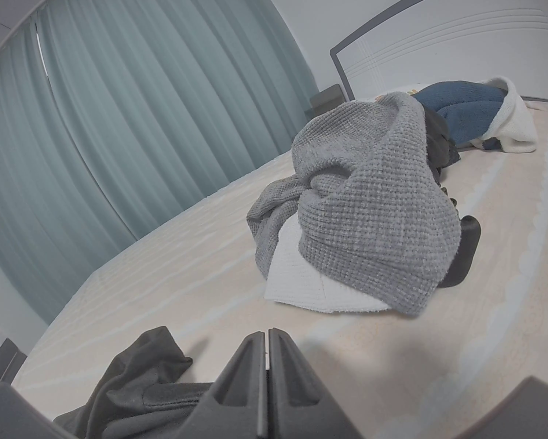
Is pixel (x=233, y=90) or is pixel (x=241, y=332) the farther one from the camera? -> Pixel (x=233, y=90).
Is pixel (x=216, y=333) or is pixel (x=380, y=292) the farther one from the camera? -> Pixel (x=216, y=333).
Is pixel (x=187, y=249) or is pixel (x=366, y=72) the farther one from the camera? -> Pixel (x=366, y=72).
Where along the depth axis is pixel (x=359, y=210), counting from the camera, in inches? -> Around 3.4 inches.
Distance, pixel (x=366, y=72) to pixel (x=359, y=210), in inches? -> Around 45.1 inches.
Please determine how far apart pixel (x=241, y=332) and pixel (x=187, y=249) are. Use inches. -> Around 11.2 inches.
